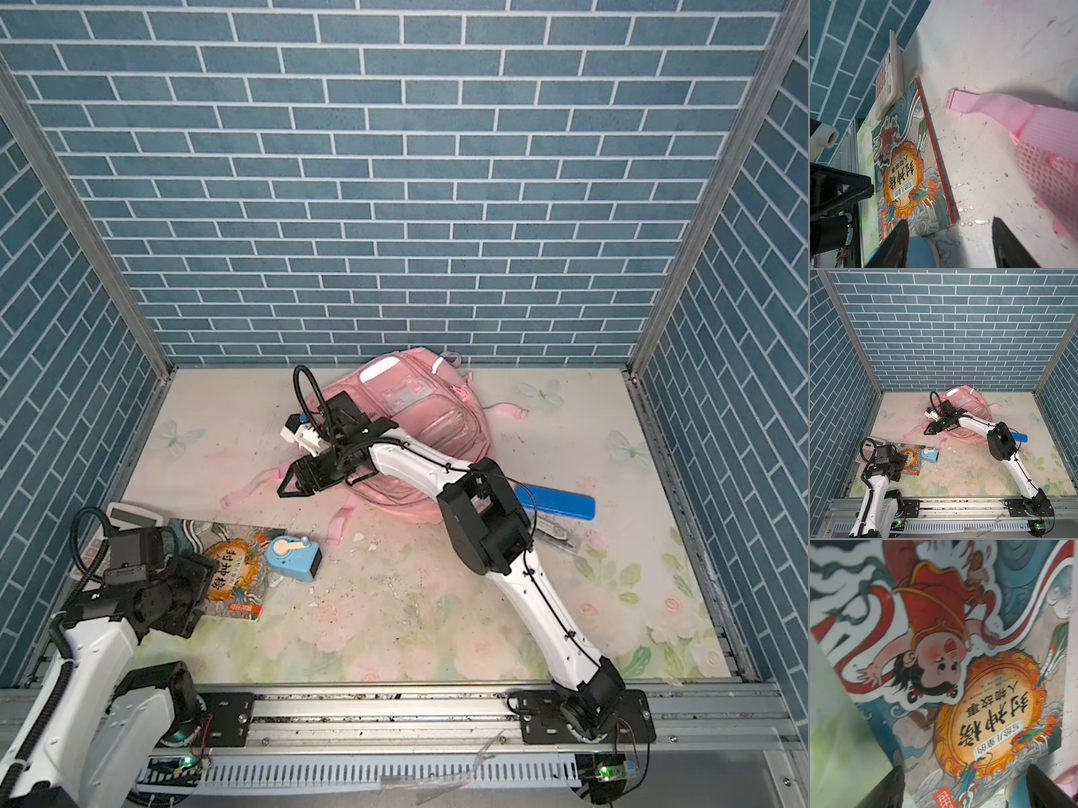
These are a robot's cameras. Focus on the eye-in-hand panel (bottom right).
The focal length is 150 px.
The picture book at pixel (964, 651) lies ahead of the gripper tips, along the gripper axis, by 1.6 in.
